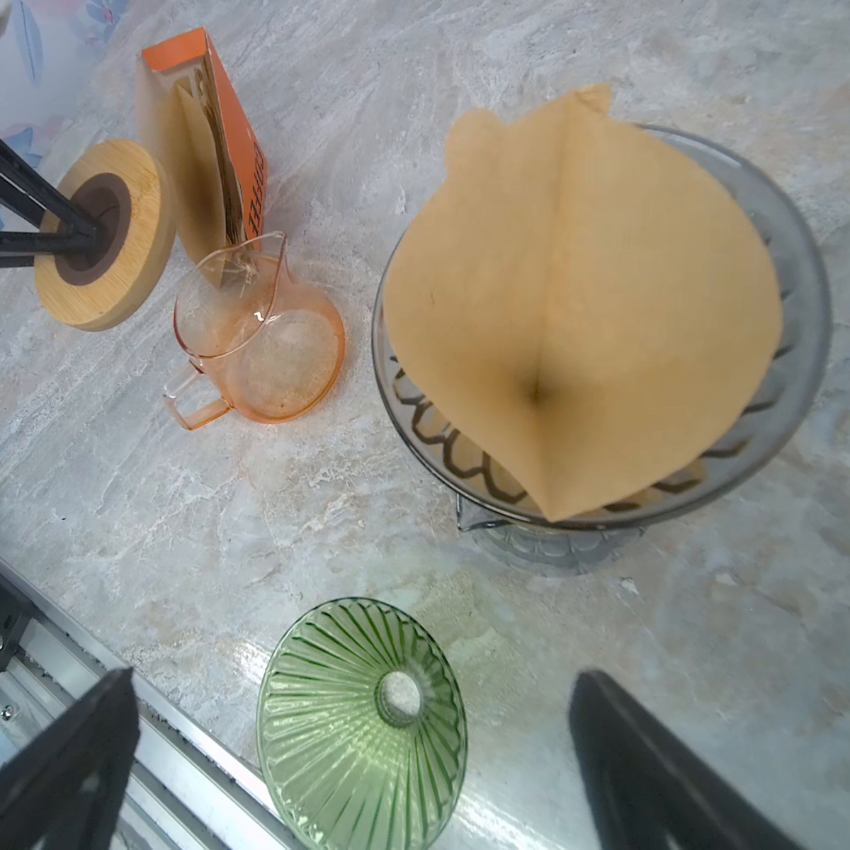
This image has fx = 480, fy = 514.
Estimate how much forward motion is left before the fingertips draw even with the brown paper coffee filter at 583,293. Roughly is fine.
10 cm
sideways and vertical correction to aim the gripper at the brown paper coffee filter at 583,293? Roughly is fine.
8 cm right / 5 cm up
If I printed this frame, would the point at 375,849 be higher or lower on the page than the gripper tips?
lower
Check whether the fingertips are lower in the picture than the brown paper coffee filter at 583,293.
yes
